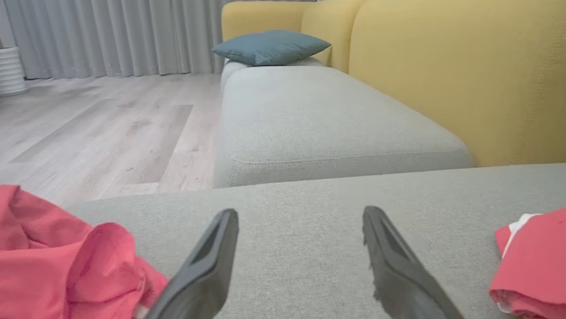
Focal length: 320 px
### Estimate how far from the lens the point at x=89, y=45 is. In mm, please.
Close to 3397 millimeters.

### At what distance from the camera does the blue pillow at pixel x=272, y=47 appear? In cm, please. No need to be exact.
About 167 centimeters from the camera.

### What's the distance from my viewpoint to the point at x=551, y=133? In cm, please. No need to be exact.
Somewhere near 61 centimeters.

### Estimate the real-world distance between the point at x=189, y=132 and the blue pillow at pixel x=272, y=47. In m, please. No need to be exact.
0.64 meters

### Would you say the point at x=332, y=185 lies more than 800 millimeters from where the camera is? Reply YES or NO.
NO.

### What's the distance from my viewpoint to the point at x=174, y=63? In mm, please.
3586 millimeters.

